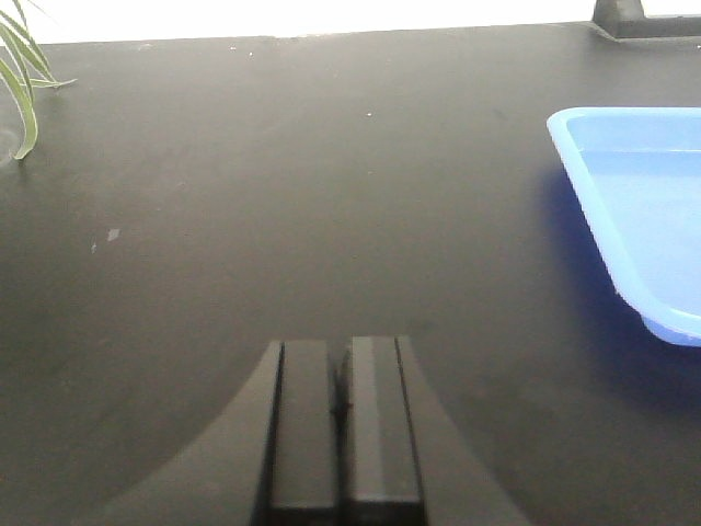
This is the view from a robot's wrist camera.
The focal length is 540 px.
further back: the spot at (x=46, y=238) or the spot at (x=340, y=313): the spot at (x=46, y=238)
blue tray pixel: (x=646, y=198)
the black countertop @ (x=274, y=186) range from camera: 43.4 centimetres
